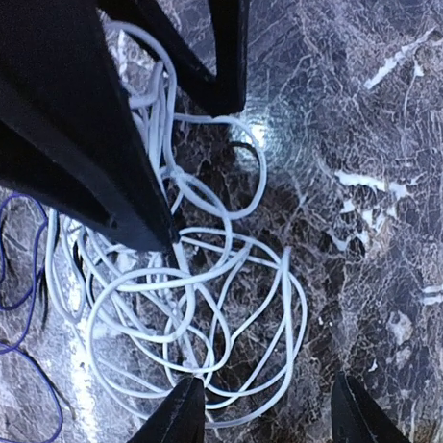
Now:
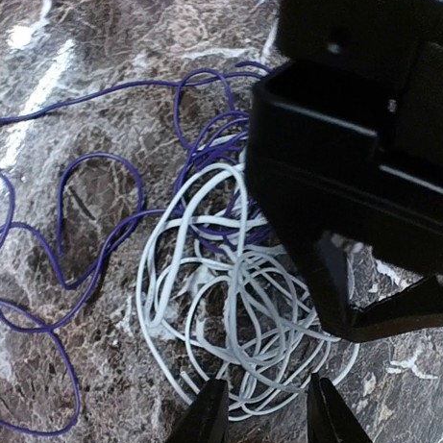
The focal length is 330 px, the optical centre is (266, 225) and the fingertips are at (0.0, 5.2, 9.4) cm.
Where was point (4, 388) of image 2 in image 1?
[14, 416]
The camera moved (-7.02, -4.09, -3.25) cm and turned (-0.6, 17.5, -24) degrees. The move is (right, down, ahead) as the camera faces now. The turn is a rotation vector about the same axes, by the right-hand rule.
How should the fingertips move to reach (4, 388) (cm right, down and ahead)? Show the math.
In image 1: (14, 416)
Lens distortion: too large to triangulate
Depth by eye ≈ 9.8 cm
Right of the camera ≈ -11.2 cm
Down from the camera ≈ 7.0 cm
Offset = (right, down, depth) − fingertips = (-11.2, 7.0, 9.8) − (0.0, 5.2, 9.4) = (-11.2, 1.8, 0.4) cm
Between the fingers? no
